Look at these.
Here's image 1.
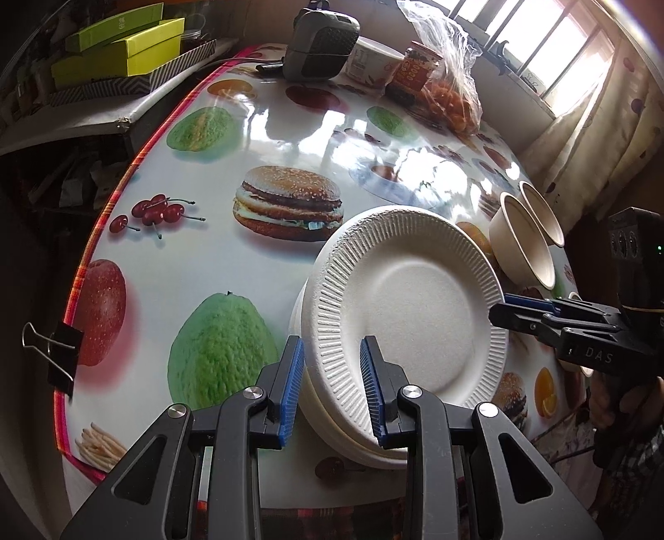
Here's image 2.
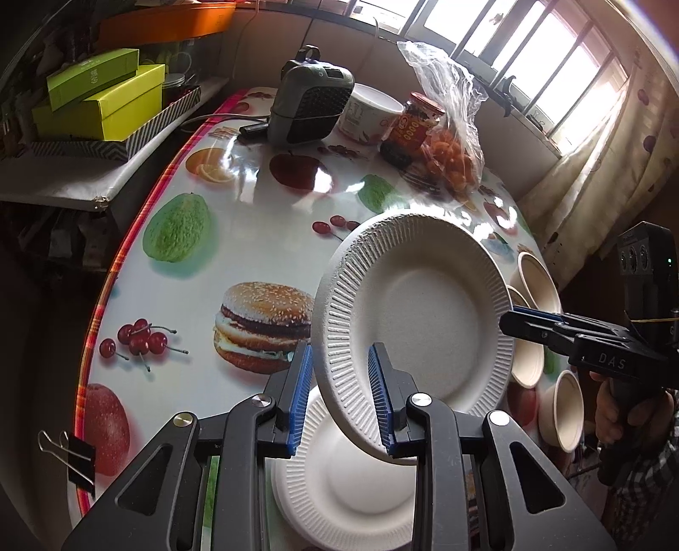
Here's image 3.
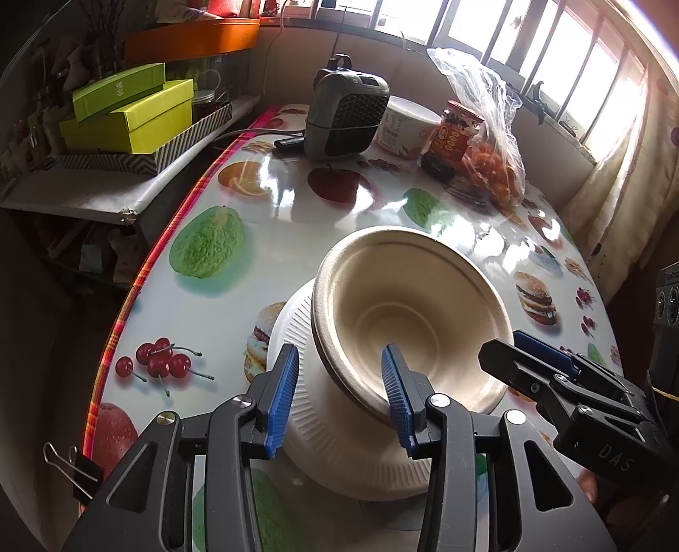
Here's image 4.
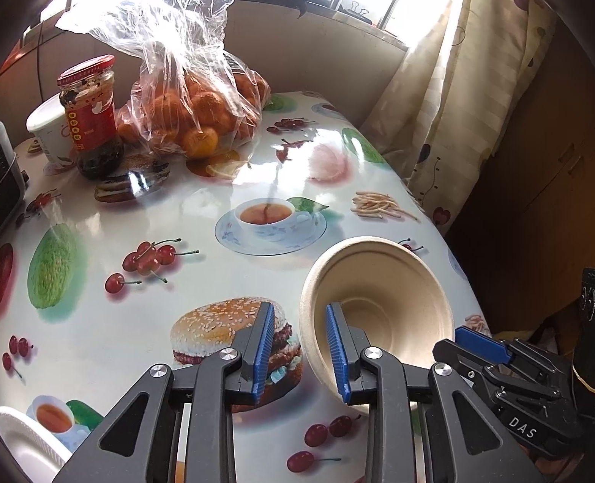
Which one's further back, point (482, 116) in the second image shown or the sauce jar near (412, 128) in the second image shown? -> Point (482, 116) in the second image shown
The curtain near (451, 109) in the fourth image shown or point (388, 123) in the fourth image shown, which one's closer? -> The curtain near (451, 109) in the fourth image shown
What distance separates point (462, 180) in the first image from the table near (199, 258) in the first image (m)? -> 0.358 m
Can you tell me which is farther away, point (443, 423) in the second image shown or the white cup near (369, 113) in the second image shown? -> The white cup near (369, 113) in the second image shown
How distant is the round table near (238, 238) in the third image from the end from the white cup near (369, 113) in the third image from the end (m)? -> 0.312 m
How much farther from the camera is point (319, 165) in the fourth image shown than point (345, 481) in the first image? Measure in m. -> 0.163 m
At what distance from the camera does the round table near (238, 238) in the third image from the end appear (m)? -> 0.245 m
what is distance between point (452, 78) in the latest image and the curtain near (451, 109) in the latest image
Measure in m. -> 0.064 m
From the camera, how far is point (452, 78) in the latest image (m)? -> 0.271 m
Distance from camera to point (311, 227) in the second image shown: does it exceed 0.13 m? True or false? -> True
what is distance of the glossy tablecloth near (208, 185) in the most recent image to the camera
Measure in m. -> 0.227 m
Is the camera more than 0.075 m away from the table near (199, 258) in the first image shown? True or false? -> True
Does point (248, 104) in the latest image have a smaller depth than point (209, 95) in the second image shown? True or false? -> True
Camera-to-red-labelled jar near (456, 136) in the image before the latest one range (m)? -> 0.327 m
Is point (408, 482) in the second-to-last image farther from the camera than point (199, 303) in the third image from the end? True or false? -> False
